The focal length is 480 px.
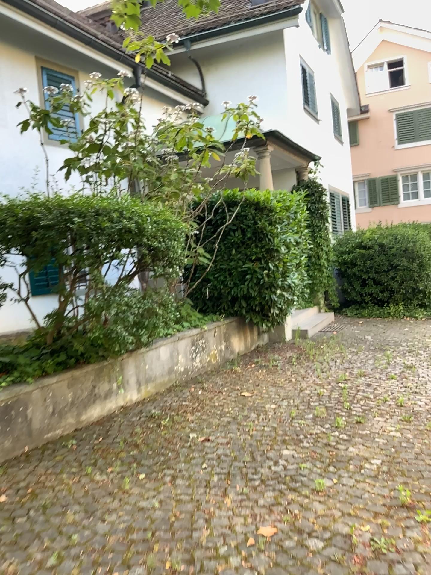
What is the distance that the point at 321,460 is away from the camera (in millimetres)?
3254

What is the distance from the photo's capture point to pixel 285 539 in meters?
2.33

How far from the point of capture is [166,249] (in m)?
4.44

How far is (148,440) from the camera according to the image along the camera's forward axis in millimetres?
3719

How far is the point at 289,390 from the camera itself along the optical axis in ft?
16.2

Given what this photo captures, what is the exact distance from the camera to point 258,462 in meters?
3.25

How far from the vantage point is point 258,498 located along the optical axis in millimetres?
2734

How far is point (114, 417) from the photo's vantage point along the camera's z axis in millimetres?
4312

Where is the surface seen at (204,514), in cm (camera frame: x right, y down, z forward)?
(-5, 125, 257)

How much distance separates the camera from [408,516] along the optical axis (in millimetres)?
2490

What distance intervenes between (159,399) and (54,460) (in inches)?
60.3

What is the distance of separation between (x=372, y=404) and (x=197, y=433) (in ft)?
5.56

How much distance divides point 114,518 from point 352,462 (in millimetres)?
1589

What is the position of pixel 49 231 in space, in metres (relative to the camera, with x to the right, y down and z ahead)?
(-1.28, -0.38, 3.71)

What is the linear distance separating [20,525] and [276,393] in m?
2.90

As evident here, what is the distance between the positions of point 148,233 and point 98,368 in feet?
4.41

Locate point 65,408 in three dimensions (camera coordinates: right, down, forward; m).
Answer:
(-1.25, 1.07, 4.03)
